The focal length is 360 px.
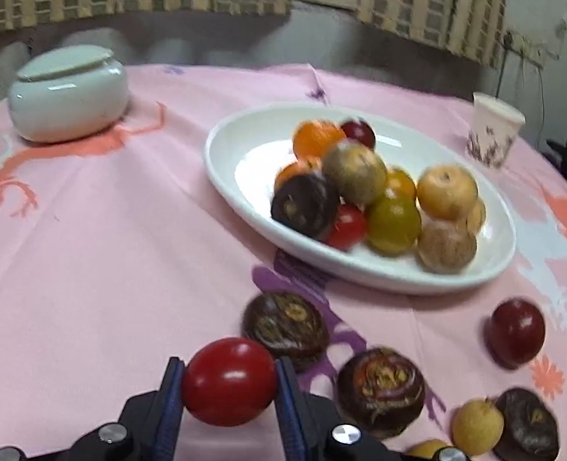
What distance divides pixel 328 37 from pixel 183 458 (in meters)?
1.038

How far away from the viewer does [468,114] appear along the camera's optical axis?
0.563 m

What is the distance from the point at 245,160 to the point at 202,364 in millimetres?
212

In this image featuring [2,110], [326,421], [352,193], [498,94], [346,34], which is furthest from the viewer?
[498,94]

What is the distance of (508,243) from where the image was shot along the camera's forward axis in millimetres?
229

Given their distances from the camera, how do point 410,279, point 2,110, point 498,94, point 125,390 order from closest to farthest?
1. point 125,390
2. point 410,279
3. point 2,110
4. point 498,94

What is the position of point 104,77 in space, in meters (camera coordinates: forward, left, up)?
(0.306, 0.172, 0.162)

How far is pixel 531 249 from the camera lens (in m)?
0.283

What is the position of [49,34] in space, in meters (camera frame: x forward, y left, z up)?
(0.770, 0.646, 0.613)

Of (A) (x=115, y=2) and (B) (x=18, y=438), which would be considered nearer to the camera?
(B) (x=18, y=438)

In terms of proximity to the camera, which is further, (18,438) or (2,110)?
(2,110)

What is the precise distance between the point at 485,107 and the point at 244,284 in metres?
0.360

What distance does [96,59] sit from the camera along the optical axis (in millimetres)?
295

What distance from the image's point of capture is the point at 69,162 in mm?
273

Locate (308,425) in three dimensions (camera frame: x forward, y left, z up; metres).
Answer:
(0.078, -0.007, -0.047)

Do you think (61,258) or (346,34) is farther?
(346,34)

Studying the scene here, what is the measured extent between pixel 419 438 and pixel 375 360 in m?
0.046

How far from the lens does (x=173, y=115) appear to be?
0.355 metres

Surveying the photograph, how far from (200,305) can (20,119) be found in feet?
0.945

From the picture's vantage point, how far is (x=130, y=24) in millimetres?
815

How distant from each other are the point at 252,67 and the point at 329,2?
295 mm

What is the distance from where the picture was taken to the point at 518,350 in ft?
0.550

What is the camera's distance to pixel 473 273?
0.214 meters
